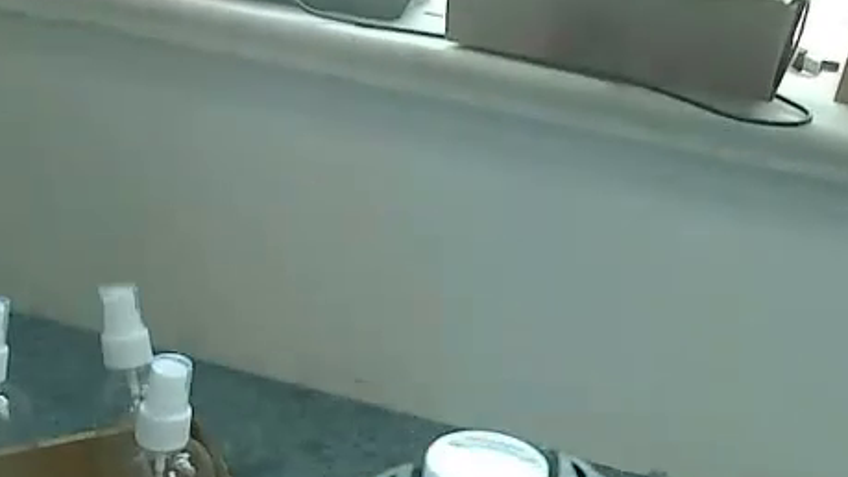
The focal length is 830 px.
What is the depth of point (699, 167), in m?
0.472
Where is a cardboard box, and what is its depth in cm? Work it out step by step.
Position in the image: (669, 26)
Edge pixels: (450, 0), (797, 40)
Apparent size = √((797 - 450)² + (40 - 0)²) = 349 px
Physical size ≈ 17.7 cm
Distance from the camera = focal length · physical size / apparent size = 830 · 17.7 / 349 = 42.1 cm
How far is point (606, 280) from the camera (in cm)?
51.8
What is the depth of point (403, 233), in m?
0.538
